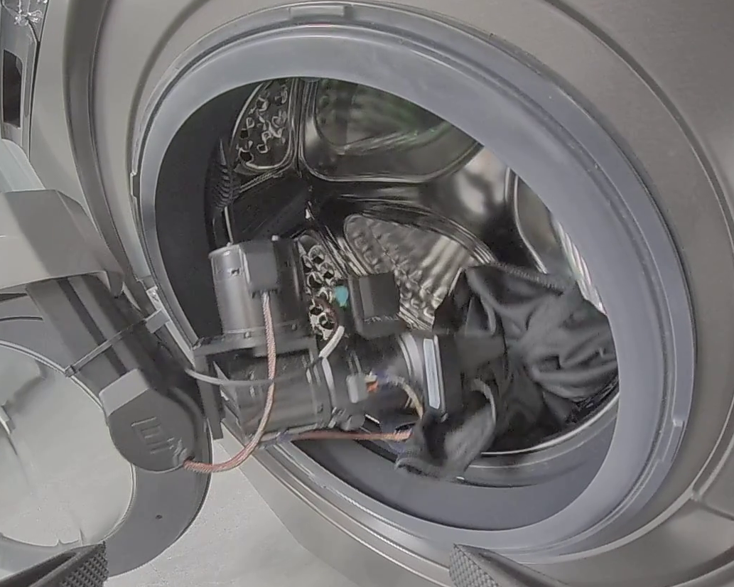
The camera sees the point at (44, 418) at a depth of 25.9 centimeters.
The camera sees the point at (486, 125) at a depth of 9.3 centimeters.
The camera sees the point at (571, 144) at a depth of 8.5 centimeters.
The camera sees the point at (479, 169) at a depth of 37.9 centimeters.
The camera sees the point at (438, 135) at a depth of 38.7 centimeters.
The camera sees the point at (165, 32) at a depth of 12.9 centimeters.
